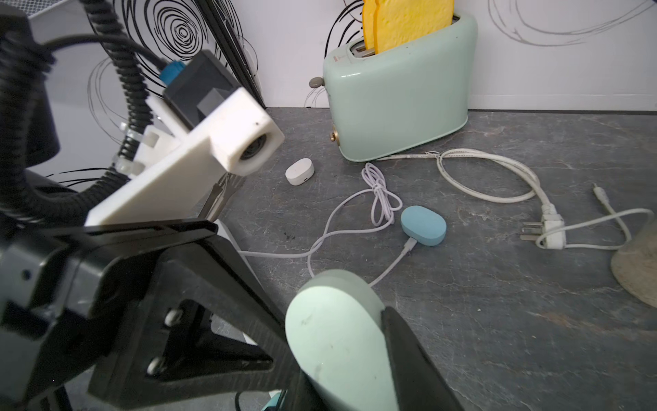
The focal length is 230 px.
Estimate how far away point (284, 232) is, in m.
0.364
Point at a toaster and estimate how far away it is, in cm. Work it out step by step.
Location: (398, 93)
Opposite edges: (330, 109), (471, 70)
Size in the image = √((471 - 330)² + (109 - 70)²) = 146 px
True size ≈ 22.0 cm
Depth = focal length × true size / size in the image = 230 × 22.0 / 146 = 34.7 cm
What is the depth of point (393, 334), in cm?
7.1
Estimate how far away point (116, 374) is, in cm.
8.7
